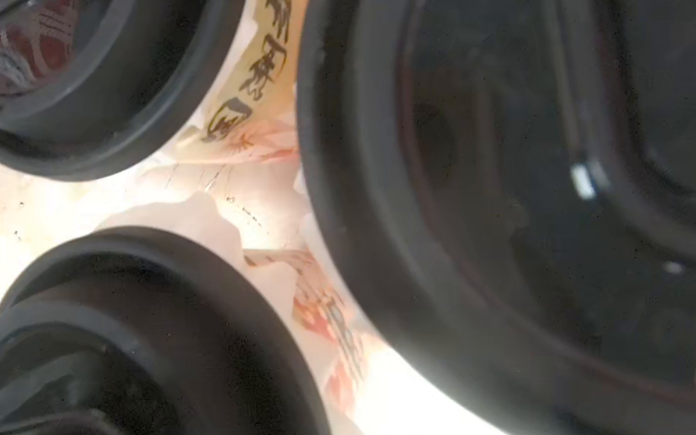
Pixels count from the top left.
1. Judging from the image, how far is the point at 391,57 from the point at 436,418 (centimetres)?
22 cm
2. If I drew a straight line from the point at 258,4 to the point at 93,4, how long would it be (centimetres)?
4 cm
3. In this image, is the point at 258,4 over 6.8 cm away from the camera?
yes
4. Which is at a greater distance from the camera, the point at 199,54 or the point at 438,290?
the point at 199,54
